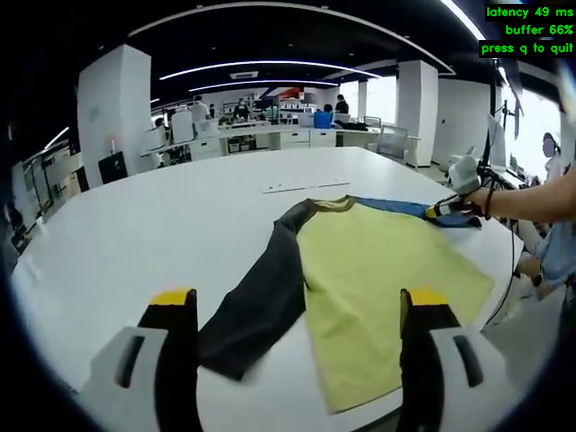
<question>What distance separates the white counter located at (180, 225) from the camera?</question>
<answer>about 0.44 meters</answer>
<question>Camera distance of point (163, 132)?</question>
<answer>about 1.94 meters</answer>
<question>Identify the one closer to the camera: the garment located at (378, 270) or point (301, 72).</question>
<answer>the garment located at (378, 270)</answer>
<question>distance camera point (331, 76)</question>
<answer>about 5.32 meters</answer>
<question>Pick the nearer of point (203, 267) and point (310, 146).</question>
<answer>point (203, 267)</answer>
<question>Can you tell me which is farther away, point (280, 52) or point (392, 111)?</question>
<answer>point (392, 111)</answer>
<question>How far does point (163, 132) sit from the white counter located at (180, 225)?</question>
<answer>about 2.39 meters</answer>
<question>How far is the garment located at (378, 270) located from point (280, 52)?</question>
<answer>about 5.21 meters</answer>
